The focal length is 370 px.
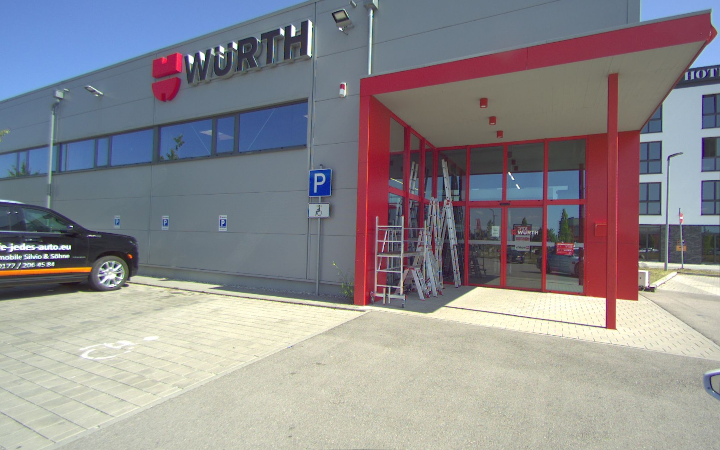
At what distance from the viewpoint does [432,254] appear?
34.0 ft

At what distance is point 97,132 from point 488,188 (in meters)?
13.1

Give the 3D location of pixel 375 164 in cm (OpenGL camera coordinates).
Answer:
(28, 127, -764)

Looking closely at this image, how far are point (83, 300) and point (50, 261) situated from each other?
1.27 m

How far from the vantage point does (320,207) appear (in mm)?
8351

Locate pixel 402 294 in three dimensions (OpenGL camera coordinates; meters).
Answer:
(0.92, -1.47, -8.50)

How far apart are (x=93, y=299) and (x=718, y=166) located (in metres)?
38.6

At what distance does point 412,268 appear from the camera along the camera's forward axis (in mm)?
8526

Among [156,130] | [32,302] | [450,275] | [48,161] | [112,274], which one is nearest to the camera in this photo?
[32,302]

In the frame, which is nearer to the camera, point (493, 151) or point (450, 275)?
point (450, 275)

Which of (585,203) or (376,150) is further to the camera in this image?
(585,203)

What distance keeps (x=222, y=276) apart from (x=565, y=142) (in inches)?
403

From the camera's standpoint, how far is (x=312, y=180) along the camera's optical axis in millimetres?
8468

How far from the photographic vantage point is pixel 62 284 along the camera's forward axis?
913cm

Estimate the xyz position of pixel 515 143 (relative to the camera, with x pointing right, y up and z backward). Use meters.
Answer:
(4.33, 2.30, -10.51)

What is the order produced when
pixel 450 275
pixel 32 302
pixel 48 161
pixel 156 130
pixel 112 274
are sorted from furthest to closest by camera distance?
pixel 48 161, pixel 156 130, pixel 450 275, pixel 112 274, pixel 32 302

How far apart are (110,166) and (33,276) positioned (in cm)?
571

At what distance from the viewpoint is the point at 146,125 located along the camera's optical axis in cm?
1163

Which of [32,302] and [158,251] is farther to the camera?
[158,251]

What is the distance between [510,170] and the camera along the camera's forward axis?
1472 centimetres

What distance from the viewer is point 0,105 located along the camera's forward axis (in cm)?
1635

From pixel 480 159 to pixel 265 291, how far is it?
878 cm

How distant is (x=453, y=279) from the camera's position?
10.3m
